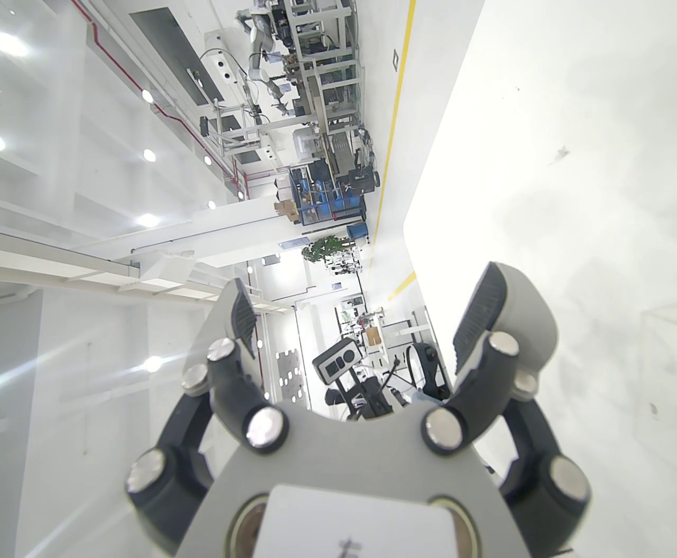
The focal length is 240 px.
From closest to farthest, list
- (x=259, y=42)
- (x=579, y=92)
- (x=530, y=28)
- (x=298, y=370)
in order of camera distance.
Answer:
(x=579, y=92) < (x=530, y=28) < (x=259, y=42) < (x=298, y=370)

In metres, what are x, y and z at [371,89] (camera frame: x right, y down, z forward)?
(0.159, -2.152, 2.947)

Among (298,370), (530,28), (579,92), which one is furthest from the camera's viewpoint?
(298,370)

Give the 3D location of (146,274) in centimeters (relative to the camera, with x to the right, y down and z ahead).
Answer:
(-365.9, 23.2, 406.6)

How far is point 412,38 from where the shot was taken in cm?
172.2

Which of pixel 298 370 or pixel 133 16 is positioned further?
pixel 298 370

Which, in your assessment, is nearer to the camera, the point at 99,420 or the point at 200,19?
the point at 99,420

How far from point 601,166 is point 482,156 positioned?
140 mm

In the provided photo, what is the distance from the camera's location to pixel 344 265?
637.2cm

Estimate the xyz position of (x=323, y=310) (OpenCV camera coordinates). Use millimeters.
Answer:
(-994, 1421, 6730)

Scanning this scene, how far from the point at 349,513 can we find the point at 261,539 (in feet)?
0.054

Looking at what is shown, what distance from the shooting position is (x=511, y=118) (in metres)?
0.235

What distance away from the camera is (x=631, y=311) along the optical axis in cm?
17.0

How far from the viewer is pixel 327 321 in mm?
6663

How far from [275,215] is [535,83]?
16.961 feet

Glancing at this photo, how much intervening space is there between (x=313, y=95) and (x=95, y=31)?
132.46 inches

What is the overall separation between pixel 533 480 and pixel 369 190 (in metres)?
4.033

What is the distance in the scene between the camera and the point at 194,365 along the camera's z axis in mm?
81

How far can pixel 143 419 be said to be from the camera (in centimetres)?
370.9

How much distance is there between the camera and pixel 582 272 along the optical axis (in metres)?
0.200

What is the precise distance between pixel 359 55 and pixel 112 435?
6195 mm

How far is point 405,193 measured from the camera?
105.03 inches
